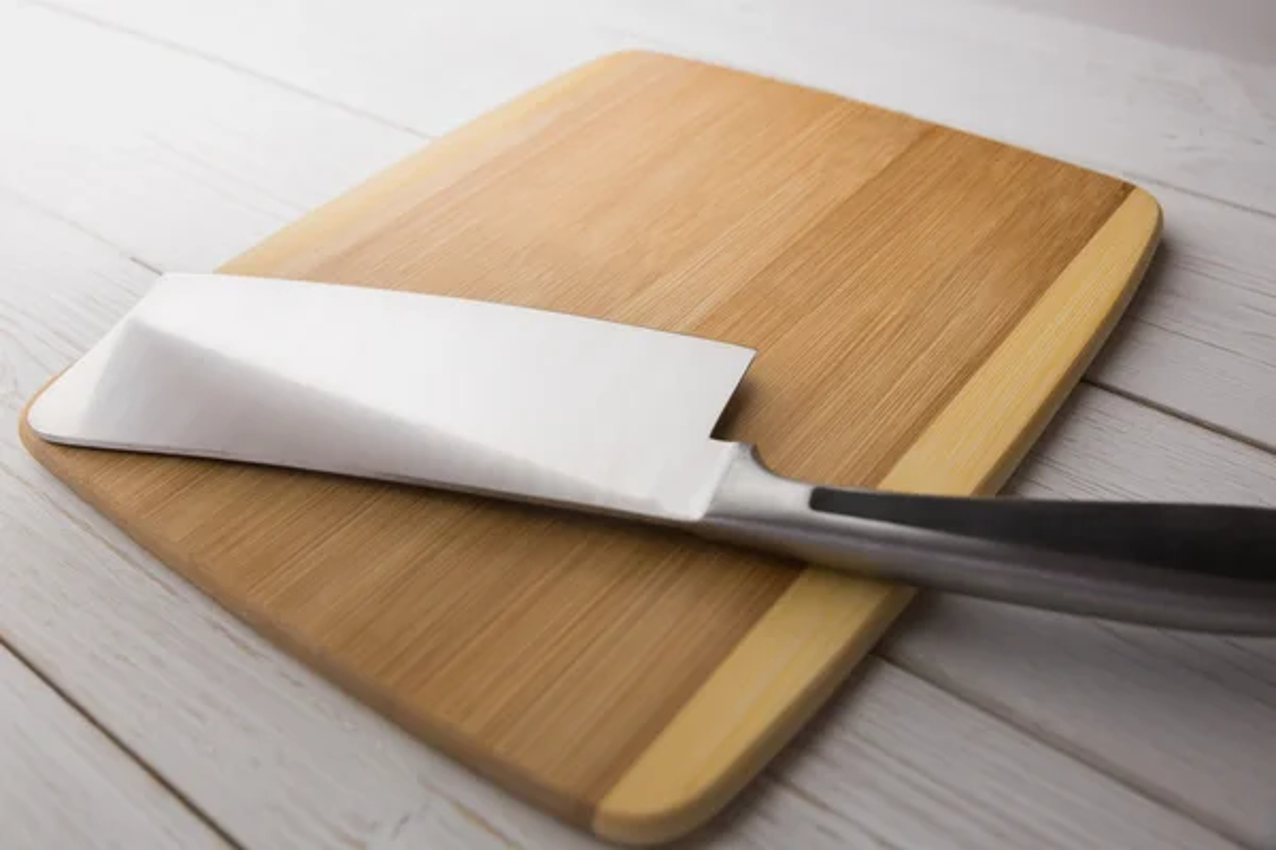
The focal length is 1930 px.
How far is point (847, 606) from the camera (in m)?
0.458
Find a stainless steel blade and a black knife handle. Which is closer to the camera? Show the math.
Stainless steel blade: pixel (407, 389), depth ≈ 50.4 cm
Black knife handle: pixel (1087, 530), depth ≈ 42.8 cm
Comparison: 42.8 < 50.4
Answer: black knife handle
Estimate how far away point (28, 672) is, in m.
0.479
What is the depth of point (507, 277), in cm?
57.6
